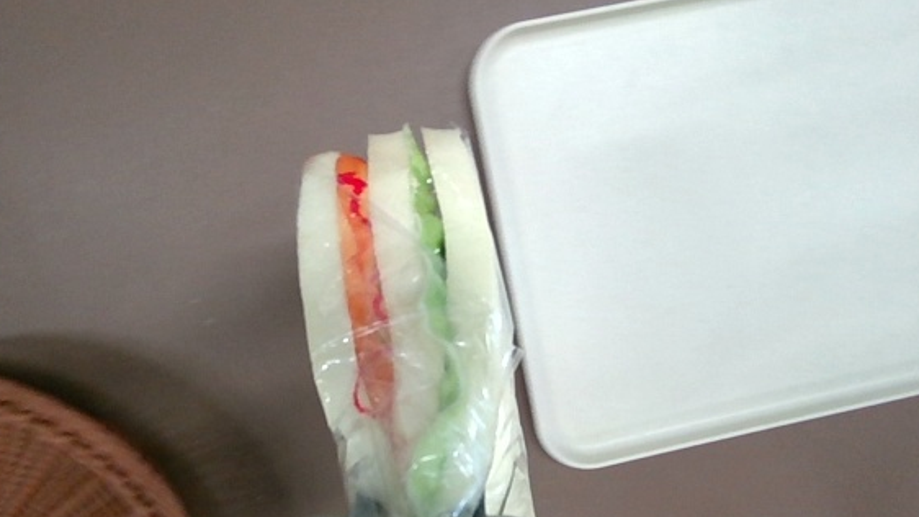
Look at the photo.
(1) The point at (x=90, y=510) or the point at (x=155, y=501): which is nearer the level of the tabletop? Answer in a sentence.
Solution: Of the point at (x=90, y=510) and the point at (x=155, y=501), the point at (x=90, y=510) is lower.
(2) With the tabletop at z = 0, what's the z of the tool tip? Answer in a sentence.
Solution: To bring its tips level with the tabletop, the hand must descend 21.9 centimetres.
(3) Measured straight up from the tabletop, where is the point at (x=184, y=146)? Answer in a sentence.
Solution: The point at (x=184, y=146) is 0.0 centimetres above the tabletop.
